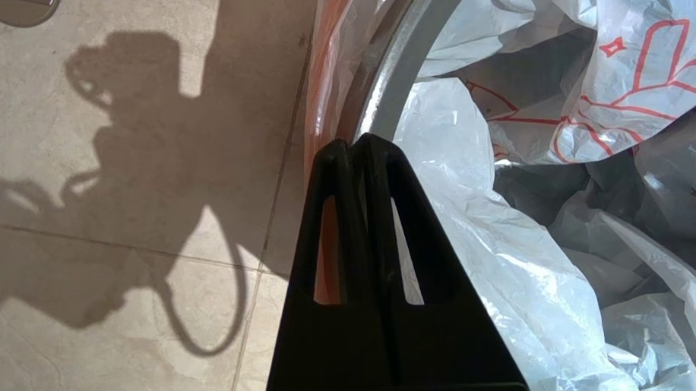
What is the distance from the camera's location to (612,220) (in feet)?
0.89

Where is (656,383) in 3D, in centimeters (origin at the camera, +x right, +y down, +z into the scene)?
(12.5, 7.7, 21.3)

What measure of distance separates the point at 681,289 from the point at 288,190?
0.27m

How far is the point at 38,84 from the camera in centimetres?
34.9

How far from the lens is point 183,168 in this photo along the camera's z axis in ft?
1.26

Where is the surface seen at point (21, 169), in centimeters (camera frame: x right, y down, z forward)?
(-25.1, -2.0, 35.8)

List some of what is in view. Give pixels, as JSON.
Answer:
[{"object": "hoop", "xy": [426, 12]}]

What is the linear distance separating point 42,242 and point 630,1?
1.334ft

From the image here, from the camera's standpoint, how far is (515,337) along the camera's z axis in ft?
0.58

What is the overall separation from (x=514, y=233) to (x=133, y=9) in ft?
1.05

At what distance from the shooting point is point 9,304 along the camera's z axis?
0.38 m

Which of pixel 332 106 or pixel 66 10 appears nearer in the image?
pixel 332 106

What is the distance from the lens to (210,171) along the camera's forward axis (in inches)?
15.26

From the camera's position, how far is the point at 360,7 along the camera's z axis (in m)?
0.14

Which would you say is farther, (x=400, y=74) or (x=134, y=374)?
(x=134, y=374)

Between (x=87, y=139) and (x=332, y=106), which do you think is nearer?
(x=332, y=106)

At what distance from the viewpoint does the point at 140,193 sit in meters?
0.38

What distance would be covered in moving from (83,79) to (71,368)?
0.780 feet
